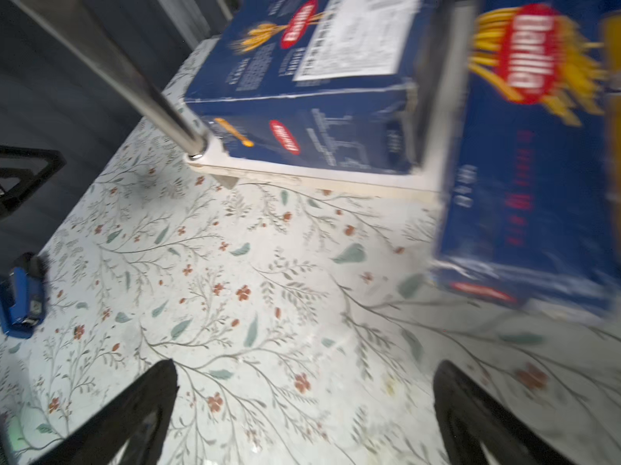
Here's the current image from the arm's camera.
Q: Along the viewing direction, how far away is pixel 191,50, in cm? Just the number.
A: 66.1
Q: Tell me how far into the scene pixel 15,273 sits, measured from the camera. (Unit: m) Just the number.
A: 0.414
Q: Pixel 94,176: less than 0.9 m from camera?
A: Yes.
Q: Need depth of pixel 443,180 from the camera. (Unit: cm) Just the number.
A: 18.7
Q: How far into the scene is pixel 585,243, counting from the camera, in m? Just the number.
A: 0.111
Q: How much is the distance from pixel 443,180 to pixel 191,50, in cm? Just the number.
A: 74.7
